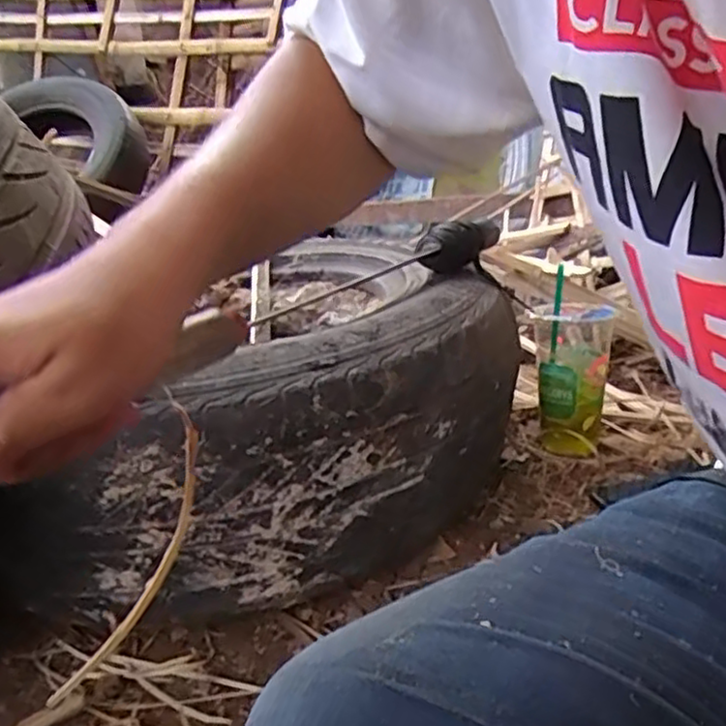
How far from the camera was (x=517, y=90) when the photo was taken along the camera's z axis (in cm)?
33.9

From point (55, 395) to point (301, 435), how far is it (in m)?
0.24

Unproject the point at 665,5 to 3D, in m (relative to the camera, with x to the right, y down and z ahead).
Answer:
(0.098, -0.116, 0.230)

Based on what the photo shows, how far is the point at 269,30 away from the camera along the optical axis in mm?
2489

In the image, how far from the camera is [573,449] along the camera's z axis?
76.7cm

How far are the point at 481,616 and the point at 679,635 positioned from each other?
8.0 centimetres

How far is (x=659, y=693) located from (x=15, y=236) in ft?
1.43

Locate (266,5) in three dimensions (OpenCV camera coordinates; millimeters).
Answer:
(-349, -1295, 2558)

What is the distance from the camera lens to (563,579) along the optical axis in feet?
1.05

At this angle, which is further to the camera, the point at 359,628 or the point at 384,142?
the point at 384,142

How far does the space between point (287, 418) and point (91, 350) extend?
0.23m

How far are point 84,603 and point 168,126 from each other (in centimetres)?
236.6

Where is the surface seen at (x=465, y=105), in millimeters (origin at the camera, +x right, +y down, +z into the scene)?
(51, -129, 353)

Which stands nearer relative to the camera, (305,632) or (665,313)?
(665,313)

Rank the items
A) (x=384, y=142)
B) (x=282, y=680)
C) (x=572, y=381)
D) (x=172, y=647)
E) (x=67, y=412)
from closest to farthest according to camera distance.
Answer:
(x=67, y=412)
(x=282, y=680)
(x=384, y=142)
(x=172, y=647)
(x=572, y=381)

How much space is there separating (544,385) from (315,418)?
14.85 inches

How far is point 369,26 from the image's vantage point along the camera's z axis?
339 millimetres

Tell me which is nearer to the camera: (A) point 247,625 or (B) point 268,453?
(B) point 268,453

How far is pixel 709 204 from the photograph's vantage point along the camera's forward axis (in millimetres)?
222

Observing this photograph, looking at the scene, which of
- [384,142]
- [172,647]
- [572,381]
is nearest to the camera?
[384,142]

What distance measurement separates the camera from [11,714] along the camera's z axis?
46.9 cm

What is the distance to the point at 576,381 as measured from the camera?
2.403 feet

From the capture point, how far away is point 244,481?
18.05 inches
